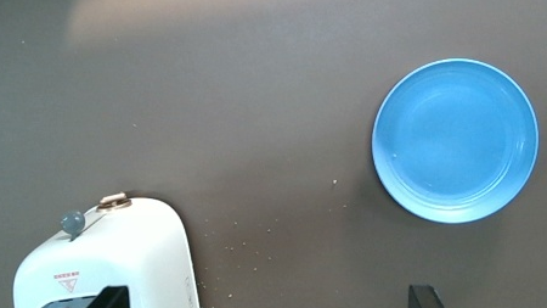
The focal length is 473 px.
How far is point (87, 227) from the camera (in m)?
0.47
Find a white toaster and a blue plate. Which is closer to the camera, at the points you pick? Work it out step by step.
White toaster: at (146, 284), depth: about 44.4 cm
Blue plate: at (454, 139), depth: about 57.7 cm
Comparison: 44.4 < 57.7
Closer to the camera: white toaster
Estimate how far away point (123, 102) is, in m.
0.58
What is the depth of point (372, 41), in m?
0.57
